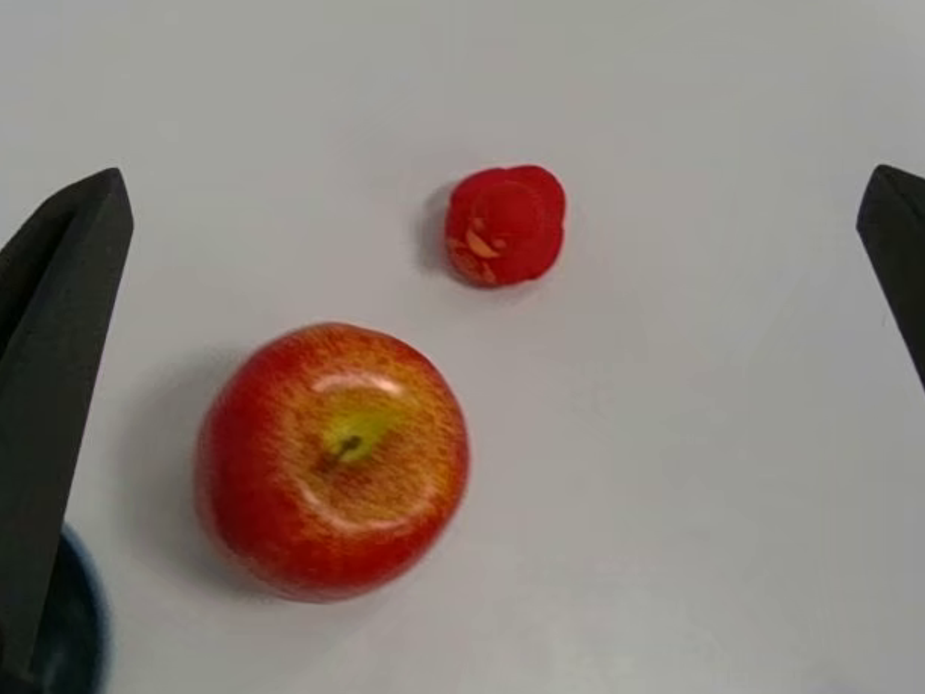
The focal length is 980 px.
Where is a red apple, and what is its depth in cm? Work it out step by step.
Position in the image: (330, 469)
Edge pixels: (245, 567), (419, 353)
Size in pixels = √((419 - 245)² + (567 - 353)²) = 276 px
True size ≈ 7.9 cm
Depth = focal length · true size / size in pixels = 980 · 7.9 / 276 = 28.1 cm
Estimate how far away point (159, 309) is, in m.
0.346
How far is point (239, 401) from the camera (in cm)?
28.0
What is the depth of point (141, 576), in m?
0.306
